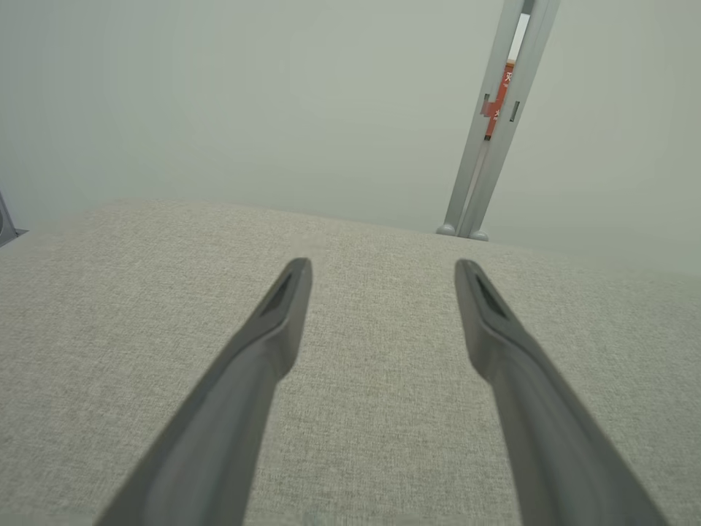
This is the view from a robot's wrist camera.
[request] From the camera's viewpoint, is the spot at (572, 290) closer in than the spot at (456, 469)? (Y/N)
[reply] N
[request] Which is nearer in depth, the spot at (347, 432) or the spot at (349, 82)?
[reply] the spot at (347, 432)
[request] Estimate the true distance between the spot at (442, 291) and the spot at (479, 312).
[reply] around 243mm
[request] How do the spot at (585, 134) and the spot at (479, 312) compare, which is closer to the camera?
[reply] the spot at (479, 312)
[request] Any idea how far the spot at (585, 134) is from the spot at (349, 82)?
[reply] around 439mm
[request] Need depth of the spot at (442, 291) from the camera.
[reply] around 319mm
